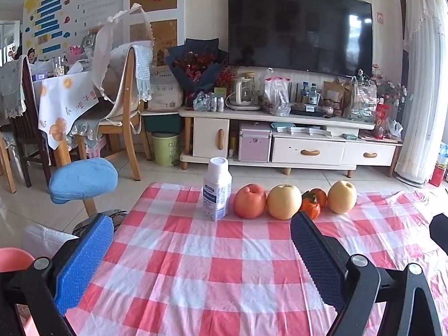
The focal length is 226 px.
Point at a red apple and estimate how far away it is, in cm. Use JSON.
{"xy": [250, 201], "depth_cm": 47.1}
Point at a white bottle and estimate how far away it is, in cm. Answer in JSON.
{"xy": [217, 188], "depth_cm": 45.5}
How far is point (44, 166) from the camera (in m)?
1.25
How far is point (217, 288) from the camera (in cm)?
32.0
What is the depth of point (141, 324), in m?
0.25
